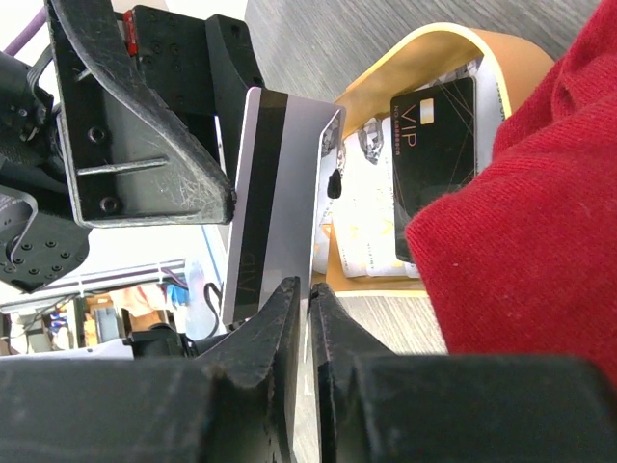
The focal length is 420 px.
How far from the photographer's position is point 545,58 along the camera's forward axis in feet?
0.471

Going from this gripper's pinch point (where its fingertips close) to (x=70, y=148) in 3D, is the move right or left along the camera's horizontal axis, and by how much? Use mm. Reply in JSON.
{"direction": "left", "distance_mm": 96}

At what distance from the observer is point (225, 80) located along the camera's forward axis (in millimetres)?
219

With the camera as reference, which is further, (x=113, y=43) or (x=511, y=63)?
(x=113, y=43)

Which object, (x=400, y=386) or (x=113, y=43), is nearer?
(x=400, y=386)

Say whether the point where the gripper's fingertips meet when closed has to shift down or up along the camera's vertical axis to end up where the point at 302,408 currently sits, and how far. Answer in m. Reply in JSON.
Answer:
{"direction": "down", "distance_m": 0.158}

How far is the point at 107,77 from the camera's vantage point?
0.156 meters

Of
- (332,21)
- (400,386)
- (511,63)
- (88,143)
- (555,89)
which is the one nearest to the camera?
(400,386)

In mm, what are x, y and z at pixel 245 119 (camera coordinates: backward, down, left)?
(-135, -36, 20)

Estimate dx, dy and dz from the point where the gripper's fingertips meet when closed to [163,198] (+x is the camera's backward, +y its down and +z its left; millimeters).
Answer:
(-12, -33, 55)

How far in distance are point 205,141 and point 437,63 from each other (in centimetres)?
12.3

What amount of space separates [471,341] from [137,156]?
145 millimetres

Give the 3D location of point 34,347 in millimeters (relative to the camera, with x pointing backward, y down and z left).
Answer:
(-857, 240, 566)

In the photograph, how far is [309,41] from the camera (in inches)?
12.27

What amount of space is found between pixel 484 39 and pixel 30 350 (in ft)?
3.303

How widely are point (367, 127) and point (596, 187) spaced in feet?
0.588

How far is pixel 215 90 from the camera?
0.224 m

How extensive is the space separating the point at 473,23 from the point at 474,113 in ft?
0.149

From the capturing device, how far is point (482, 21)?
18.0cm

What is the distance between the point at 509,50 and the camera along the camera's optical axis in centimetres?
13.4

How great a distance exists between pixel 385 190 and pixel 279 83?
0.611 feet

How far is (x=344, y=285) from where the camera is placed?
0.263m

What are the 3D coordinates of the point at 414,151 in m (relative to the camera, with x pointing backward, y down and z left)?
(-0.204, -0.039, -0.052)

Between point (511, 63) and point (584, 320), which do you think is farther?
point (511, 63)

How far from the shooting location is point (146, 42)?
20.0 centimetres

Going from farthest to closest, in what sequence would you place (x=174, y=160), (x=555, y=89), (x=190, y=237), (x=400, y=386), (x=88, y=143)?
(x=190, y=237), (x=88, y=143), (x=174, y=160), (x=555, y=89), (x=400, y=386)

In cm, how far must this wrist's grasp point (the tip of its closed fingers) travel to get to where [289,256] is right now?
1.2
